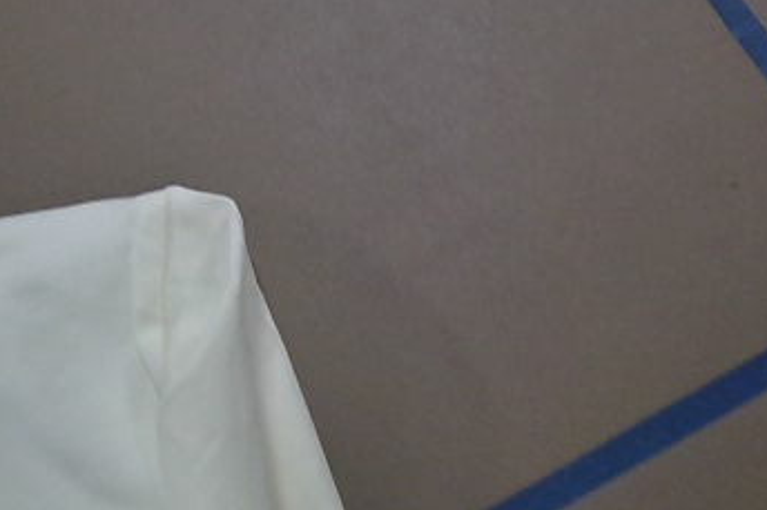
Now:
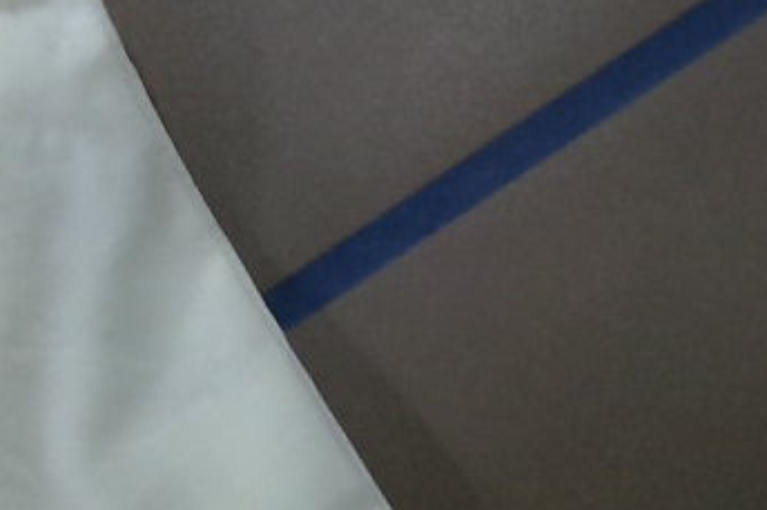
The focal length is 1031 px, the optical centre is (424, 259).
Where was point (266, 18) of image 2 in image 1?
[475, 298]
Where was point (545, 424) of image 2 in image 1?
out of view
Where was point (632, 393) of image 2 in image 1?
out of view
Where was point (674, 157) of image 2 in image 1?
out of view
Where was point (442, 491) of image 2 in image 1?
out of view
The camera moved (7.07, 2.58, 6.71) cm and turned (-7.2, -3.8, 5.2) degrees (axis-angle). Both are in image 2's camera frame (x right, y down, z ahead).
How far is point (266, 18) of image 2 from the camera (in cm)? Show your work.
In image 1: (475, 298)
Lens distortion: small
Corrected for the turn = (475, 298) rotated by (7.2, 3.8, -5.2) degrees = (542, 160)
Parallax in x = 542 - 266 = 276 px
Pixels from centre = 542 - 424 = 118 px
Depth = (focal length × move right - pixels from centre × move ahead) / parallax = (1031 × 7.07 - 118 × 6.71) / 276 = (7289.17 - 791.78) / 276 = 6497.39 / 276 = 23.5 cm
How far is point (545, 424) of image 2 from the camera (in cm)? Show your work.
In image 1: out of view, so can't triangulate
Depth ≈ 20.6 cm
